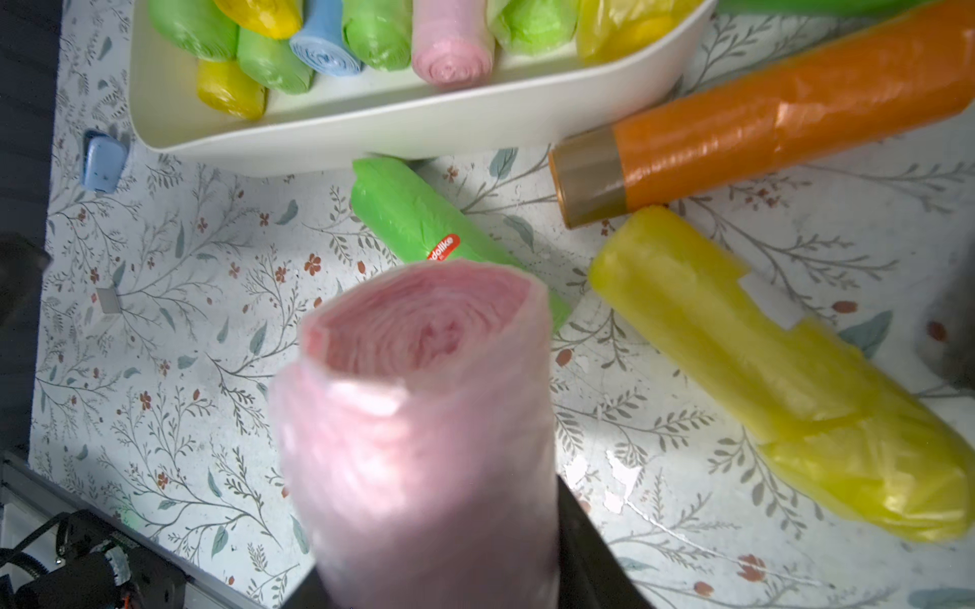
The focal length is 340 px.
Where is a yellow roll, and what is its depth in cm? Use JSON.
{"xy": [765, 370], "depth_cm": 13.3}
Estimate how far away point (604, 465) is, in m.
0.194
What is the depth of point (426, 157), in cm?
22.3
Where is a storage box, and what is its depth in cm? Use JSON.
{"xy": [370, 127], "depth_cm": 17.9}
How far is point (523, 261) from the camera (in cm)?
21.4
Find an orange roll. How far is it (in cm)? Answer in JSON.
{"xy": [765, 127], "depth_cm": 13.7}
